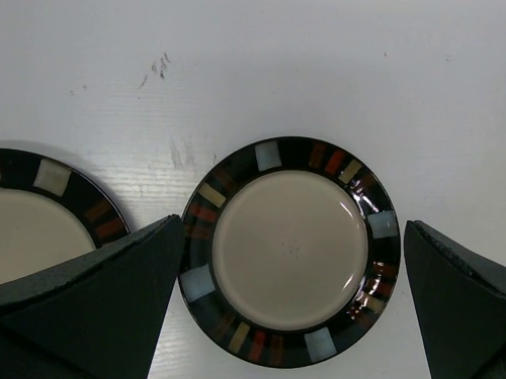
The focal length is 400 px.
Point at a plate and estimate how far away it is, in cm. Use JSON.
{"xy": [290, 264], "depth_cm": 39.9}
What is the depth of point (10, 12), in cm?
35.9
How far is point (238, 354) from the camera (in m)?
0.363
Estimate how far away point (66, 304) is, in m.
0.080
